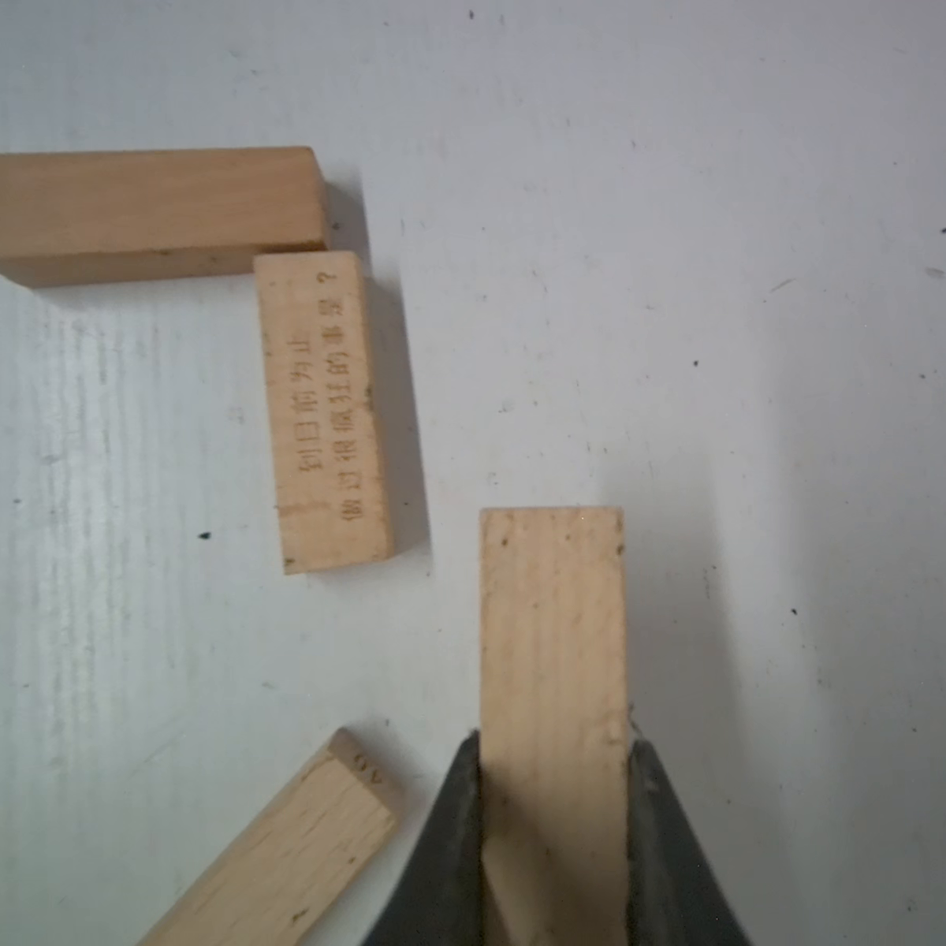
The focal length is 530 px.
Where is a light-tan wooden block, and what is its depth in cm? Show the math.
Pixel: (549, 560)
Endpoints: (481, 726), (627, 726)
Apparent span = 627 - 481 = 146 px
Real span ~ 2.4 cm
Distance = focal length * real span / apparent span = 530 * 2.4 / 146 = 8.7 cm
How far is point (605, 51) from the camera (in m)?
0.176
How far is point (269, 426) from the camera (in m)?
0.129
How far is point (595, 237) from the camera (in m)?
0.167
